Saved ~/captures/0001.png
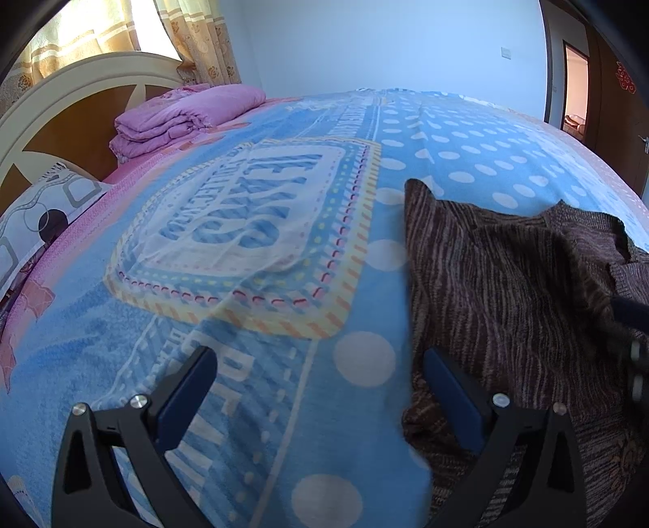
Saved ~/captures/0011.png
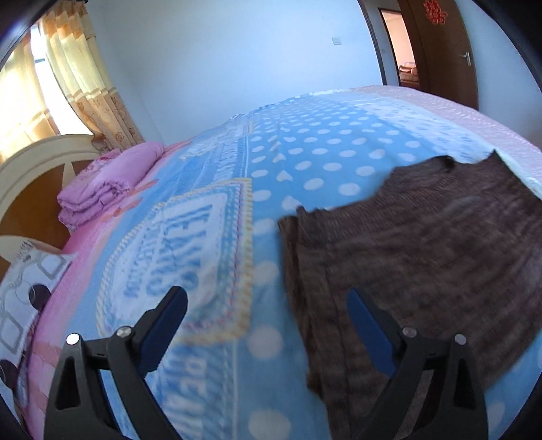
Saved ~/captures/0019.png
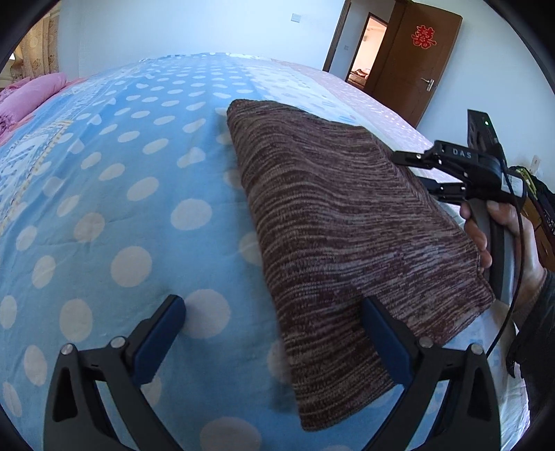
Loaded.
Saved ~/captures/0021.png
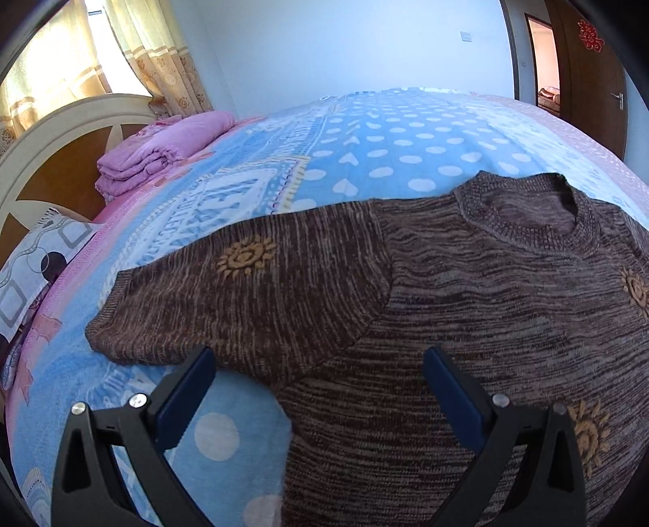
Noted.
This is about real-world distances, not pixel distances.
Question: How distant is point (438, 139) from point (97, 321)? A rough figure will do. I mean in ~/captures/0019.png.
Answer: Around 2.46 meters.

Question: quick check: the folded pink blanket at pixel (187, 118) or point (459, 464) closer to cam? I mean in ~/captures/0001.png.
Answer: Point (459, 464), by the look of it.

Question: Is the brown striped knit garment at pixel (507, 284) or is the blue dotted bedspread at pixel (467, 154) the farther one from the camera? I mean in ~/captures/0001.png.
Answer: The blue dotted bedspread.

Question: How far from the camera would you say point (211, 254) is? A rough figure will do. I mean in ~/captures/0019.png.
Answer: 0.14 meters.

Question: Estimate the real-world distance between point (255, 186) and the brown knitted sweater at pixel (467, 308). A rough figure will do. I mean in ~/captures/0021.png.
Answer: My estimate is 0.29 meters.

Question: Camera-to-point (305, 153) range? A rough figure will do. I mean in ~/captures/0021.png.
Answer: I'd say 0.36 meters.

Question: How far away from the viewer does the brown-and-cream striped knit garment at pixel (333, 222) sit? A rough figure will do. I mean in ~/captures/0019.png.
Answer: Estimated at 0.14 meters.

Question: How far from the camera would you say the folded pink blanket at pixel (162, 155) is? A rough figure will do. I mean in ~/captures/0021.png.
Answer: I'd say 0.63 meters.

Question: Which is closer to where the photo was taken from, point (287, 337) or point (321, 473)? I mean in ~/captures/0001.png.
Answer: It looks like point (321, 473) is nearer.

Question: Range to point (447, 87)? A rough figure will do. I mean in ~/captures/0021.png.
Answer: It's about 1.34 meters away.

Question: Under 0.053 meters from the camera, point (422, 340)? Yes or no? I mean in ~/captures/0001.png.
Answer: No.

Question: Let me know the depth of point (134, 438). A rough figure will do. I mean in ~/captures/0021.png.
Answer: Depth: 0.04 meters.

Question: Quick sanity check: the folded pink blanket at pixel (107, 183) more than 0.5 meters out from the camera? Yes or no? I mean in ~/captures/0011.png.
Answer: Yes.

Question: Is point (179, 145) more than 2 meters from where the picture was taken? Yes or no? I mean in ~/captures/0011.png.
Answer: No.

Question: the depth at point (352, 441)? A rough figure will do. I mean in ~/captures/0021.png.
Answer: I'd say 0.10 meters.

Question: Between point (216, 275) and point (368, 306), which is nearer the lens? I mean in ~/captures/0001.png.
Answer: Point (368, 306) is closer to the camera.

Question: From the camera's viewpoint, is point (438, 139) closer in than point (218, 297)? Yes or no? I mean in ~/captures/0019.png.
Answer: No.

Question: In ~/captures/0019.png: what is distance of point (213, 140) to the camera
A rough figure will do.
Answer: About 0.22 meters from the camera.

